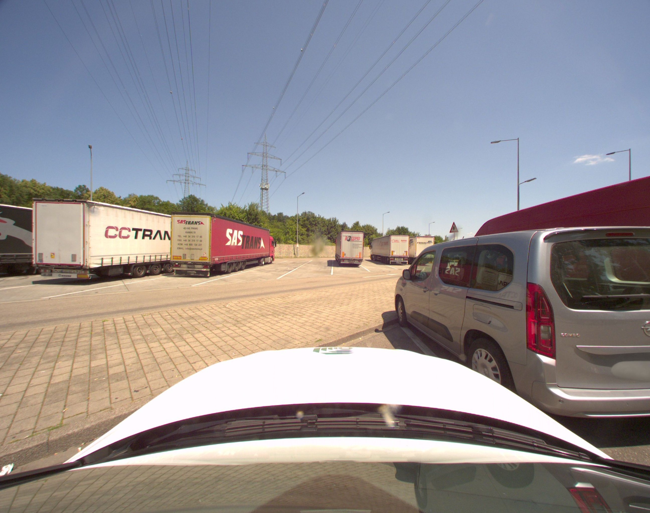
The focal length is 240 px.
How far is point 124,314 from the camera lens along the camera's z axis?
621cm

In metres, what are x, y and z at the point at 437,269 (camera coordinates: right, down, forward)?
(1.62, 0.22, 3.64)

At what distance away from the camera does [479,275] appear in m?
2.82

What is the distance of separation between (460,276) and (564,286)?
93 cm

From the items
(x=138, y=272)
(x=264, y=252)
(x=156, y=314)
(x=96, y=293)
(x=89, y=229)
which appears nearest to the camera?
(x=156, y=314)

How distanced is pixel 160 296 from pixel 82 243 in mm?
6173

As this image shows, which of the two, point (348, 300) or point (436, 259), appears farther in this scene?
point (348, 300)

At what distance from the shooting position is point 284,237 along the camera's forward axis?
50521 millimetres

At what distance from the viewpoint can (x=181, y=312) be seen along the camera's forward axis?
19.1 feet

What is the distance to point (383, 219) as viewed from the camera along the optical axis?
6882cm

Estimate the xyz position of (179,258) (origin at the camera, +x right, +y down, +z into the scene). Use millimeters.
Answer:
(-9368, 221, 15138)

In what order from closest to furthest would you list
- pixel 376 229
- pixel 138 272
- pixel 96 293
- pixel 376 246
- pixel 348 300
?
pixel 348 300 → pixel 96 293 → pixel 138 272 → pixel 376 246 → pixel 376 229

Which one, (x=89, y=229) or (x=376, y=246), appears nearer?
(x=89, y=229)

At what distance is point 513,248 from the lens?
2.25 m

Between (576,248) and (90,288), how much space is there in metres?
15.8

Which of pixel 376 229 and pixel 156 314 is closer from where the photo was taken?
pixel 156 314

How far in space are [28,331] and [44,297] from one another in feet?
23.9

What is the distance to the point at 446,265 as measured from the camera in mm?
3424

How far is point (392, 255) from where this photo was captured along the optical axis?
105 ft

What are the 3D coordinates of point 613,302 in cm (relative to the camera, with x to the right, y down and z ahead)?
(227, 38, 195)

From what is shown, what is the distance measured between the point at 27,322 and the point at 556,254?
31.3ft

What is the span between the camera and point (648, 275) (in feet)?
6.94

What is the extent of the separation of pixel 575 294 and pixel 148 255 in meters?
18.8
